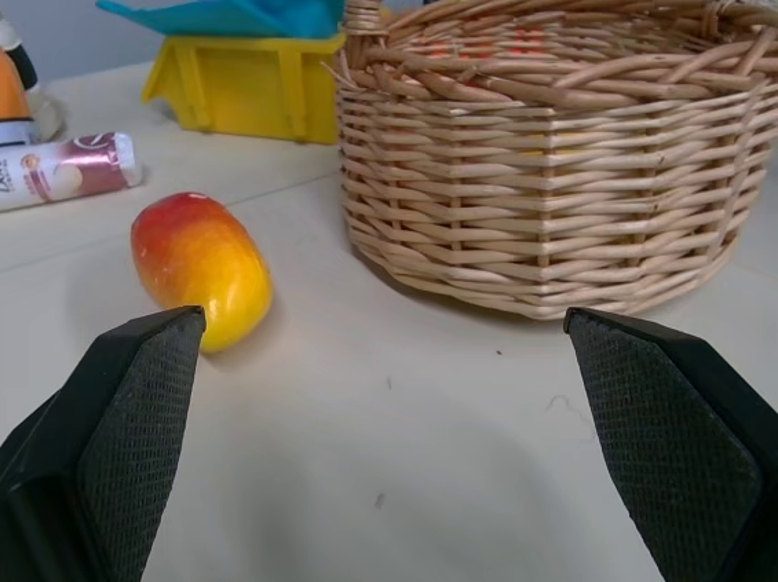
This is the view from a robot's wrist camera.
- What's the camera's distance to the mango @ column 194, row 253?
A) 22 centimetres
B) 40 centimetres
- A) 22 centimetres
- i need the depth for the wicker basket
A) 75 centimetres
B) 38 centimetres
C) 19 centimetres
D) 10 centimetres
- C) 19 centimetres
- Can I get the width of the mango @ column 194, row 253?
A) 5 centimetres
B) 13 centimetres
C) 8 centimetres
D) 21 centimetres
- A) 5 centimetres
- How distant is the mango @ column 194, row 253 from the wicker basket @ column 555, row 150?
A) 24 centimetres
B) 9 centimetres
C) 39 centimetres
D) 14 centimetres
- D) 14 centimetres
